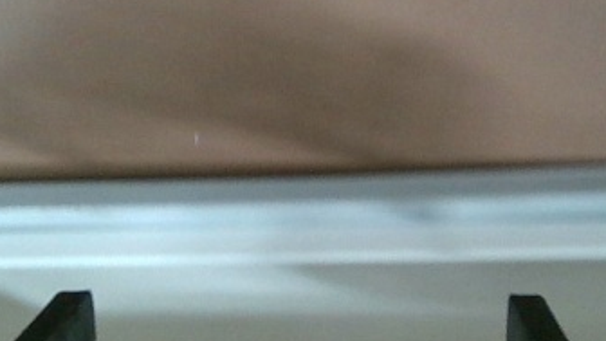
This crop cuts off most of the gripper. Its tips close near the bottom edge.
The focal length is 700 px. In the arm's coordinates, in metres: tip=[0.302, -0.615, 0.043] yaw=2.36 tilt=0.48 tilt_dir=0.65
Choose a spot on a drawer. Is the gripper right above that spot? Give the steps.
Drawer: pixel (303, 202)
Spot straight below the gripper: (313, 246)
Error right in the picture ≈ -0.003 m
Error up in the picture ≈ 0.006 m
Picture right, in the arm's axes = (cos(yaw), sin(yaw)) = (cos(2.36), sin(2.36)) = (-0.710, 0.704)
Picture up, in the arm's axes = (-sin(yaw), cos(yaw)) = (-0.704, -0.710)
Move = error right · picture right + error up · picture up = -0.003 · (-0.710, 0.704) + 0.006 · (-0.704, -0.710) = (-0.002, -0.006) m
Target = tip + move = (0.302, -0.615) + (-0.002, -0.006) = (0.300, -0.621) m
Length of the move = √((-0.002)² + (-0.006)²) = 0.006 m
Lined up (within 0.02 m)? 0.006 < 0.02, so yes
